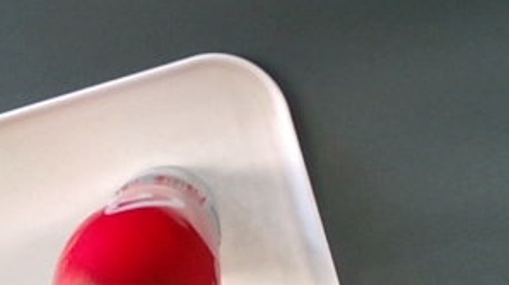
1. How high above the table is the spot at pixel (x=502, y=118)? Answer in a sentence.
Its height is 0.0 cm.
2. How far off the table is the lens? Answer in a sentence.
The camera is at 30.9 cm.
